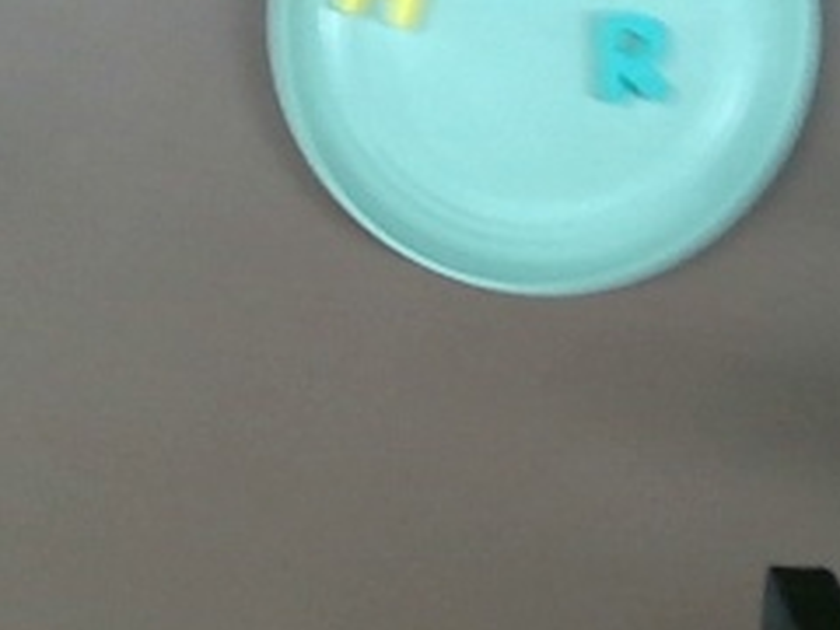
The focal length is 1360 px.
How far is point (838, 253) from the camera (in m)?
0.54
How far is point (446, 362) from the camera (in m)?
0.55
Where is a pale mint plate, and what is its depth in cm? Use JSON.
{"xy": [547, 8], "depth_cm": 52.4}
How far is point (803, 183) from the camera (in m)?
0.53
